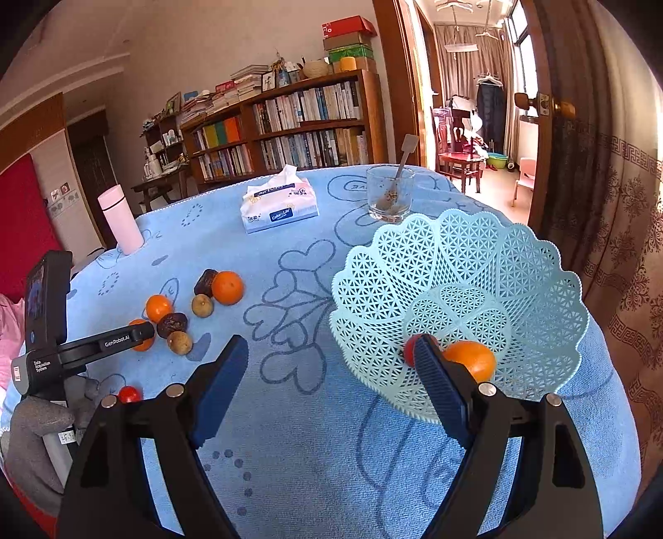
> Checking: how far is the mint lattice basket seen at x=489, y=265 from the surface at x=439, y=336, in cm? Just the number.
9.7
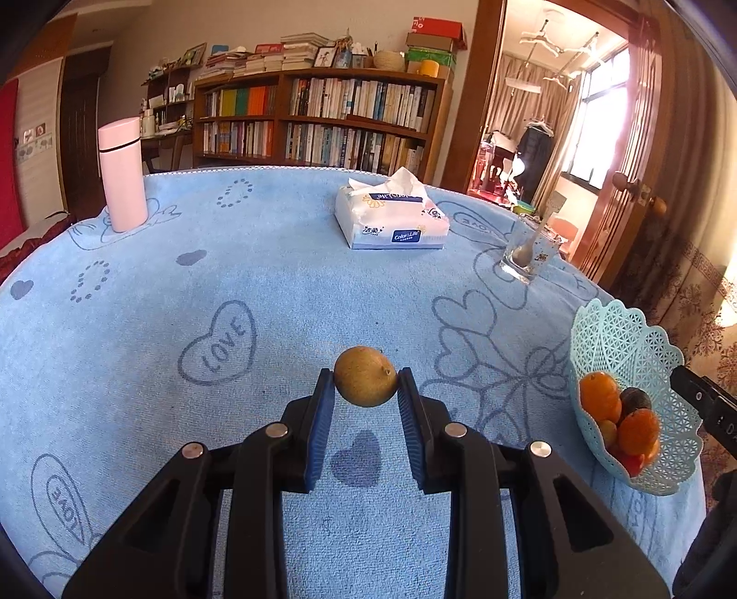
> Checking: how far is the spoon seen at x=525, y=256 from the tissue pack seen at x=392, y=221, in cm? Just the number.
18.2
